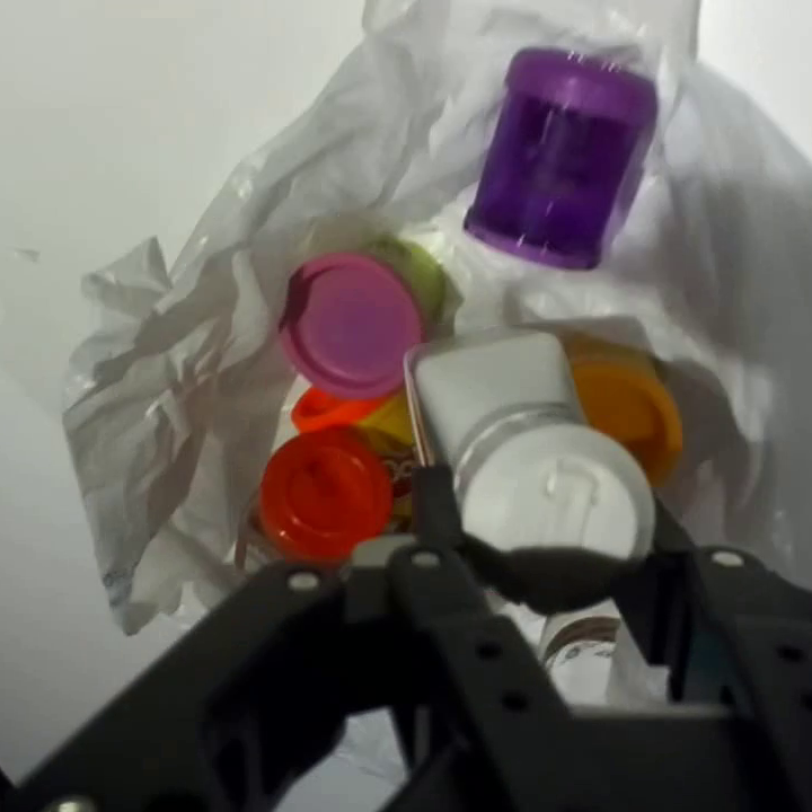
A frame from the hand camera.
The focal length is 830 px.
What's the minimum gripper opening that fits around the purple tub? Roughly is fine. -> ~48 millimeters.
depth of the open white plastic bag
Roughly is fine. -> ~270 millimeters.
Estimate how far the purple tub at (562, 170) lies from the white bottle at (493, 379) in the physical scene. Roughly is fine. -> ~100 millimeters.
